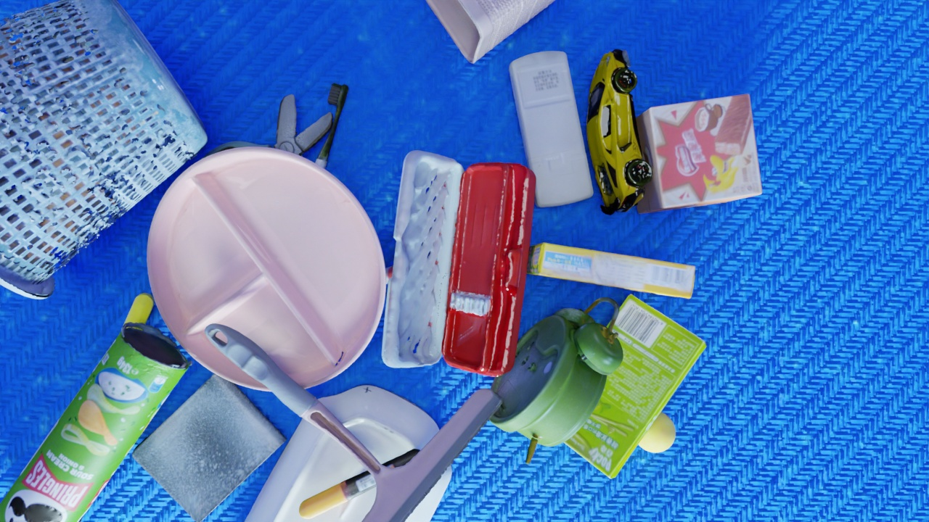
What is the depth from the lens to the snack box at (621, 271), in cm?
62.4
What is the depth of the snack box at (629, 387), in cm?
63.9
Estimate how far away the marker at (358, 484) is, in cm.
61.9
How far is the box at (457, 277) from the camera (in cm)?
61.1
